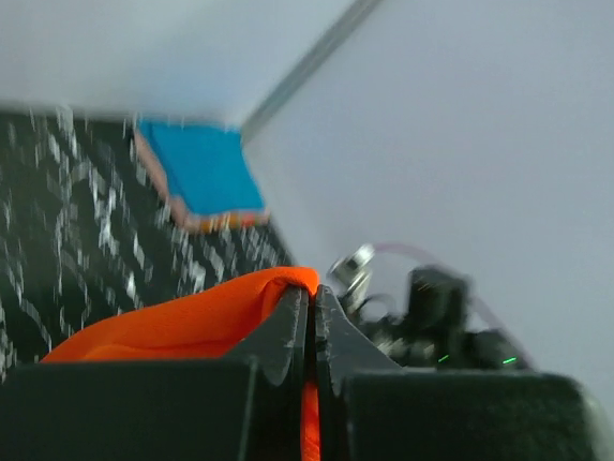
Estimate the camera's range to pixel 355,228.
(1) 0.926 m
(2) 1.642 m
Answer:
(1) 0.926 m
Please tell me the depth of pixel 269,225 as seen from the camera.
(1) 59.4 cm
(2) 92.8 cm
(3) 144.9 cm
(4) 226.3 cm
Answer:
(2) 92.8 cm
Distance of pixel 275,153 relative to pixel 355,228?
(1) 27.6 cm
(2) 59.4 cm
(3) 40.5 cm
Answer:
(1) 27.6 cm
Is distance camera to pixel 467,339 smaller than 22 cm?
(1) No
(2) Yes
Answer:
(1) No
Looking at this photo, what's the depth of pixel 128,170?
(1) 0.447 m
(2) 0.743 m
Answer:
(2) 0.743 m
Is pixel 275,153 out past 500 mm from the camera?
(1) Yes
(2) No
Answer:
(1) Yes
